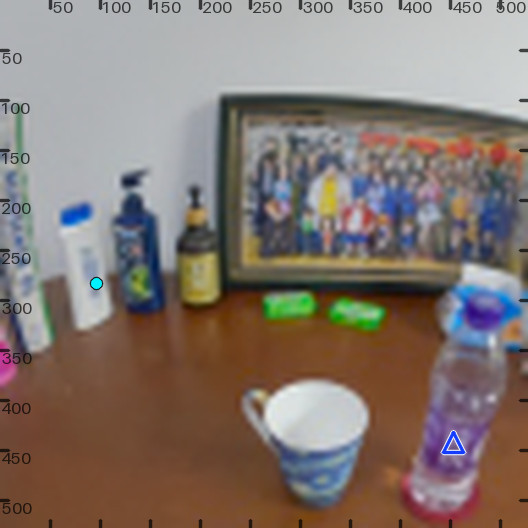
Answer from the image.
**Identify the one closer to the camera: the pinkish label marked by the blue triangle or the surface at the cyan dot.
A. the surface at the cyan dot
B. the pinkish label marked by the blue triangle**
B.

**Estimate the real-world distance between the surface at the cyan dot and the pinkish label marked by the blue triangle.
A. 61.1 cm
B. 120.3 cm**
A.

